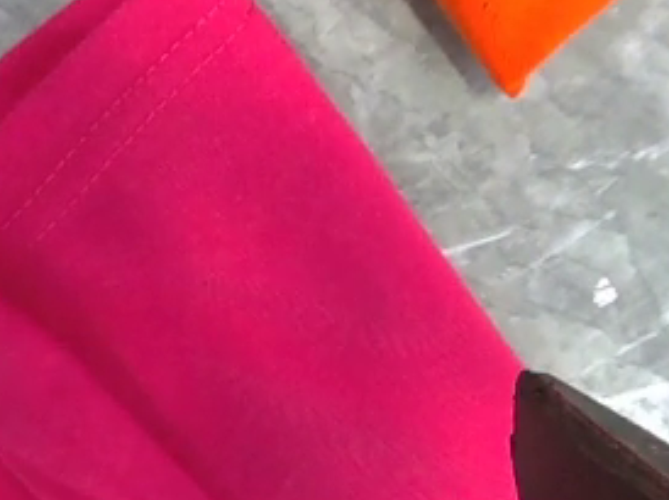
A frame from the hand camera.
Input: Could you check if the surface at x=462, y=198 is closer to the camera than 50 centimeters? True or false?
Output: True
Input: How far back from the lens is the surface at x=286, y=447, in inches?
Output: It's roughly 8.8 inches from the lens.
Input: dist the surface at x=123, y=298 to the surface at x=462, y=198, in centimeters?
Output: Close to 8.2 centimeters.
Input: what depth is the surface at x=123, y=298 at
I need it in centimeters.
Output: Estimated at 20.0 centimeters.
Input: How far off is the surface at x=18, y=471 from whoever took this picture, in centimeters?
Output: The camera is 20.2 centimeters from the surface at x=18, y=471.
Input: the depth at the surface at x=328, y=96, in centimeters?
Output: Its depth is about 20.5 centimeters.
